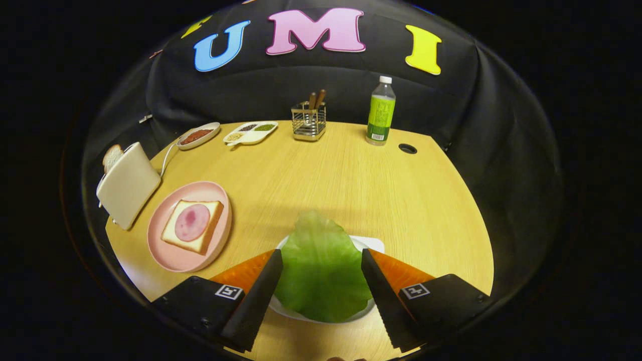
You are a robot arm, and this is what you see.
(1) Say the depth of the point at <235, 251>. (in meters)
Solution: about 0.193m
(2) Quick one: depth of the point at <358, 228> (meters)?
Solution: about 0.231m
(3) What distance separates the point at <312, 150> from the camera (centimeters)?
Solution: about 39.9cm
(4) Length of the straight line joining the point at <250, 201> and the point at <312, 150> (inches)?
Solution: about 8.3in
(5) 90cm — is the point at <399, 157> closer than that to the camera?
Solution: yes
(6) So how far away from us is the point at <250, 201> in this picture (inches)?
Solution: about 10.6in
